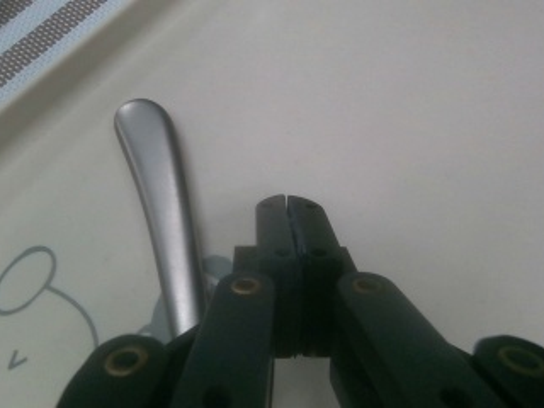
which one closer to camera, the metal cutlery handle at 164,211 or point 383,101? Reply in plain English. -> That would be the metal cutlery handle at 164,211.
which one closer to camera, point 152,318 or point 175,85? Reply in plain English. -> That would be point 152,318.
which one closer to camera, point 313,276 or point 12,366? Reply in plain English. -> That would be point 313,276.
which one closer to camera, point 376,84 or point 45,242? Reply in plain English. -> That would be point 45,242.
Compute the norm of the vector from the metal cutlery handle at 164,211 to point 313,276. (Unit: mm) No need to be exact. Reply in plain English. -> That's roughly 59 mm.
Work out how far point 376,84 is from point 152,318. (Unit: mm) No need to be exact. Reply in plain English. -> Best guess: 111 mm.
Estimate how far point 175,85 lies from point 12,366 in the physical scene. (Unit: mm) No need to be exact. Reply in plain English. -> Roughly 101 mm.
